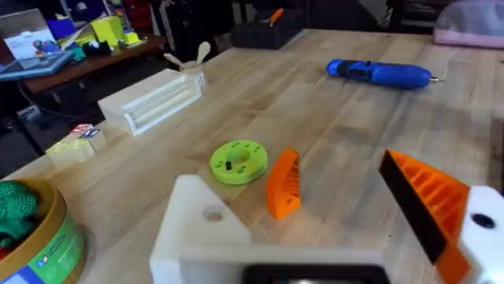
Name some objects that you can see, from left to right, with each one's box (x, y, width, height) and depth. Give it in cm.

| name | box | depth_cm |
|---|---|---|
| wooden bowl | [0, 178, 86, 106] | 29.2 |
| green textured toy | [0, 181, 37, 67] | 31.4 |
| yellow box | [91, 16, 33, 31] | 151.8 |
| white wooden box | [98, 69, 104, 67] | 58.8 |
| yellow box | [124, 32, 15, 13] | 156.7 |
| clear plastic container | [180, 61, 26, 29] | 68.8 |
| wooden spoon | [193, 42, 18, 26] | 68.1 |
| green round disc | [209, 140, 59, 45] | 46.3 |
| black case | [232, 9, 73, 40] | 86.9 |
| orange plastic part | [267, 148, 34, 71] | 35.5 |
| blue electric screwdriver | [327, 59, 113, 30] | 55.9 |
| orange plastic part | [387, 150, 83, 134] | 10.3 |

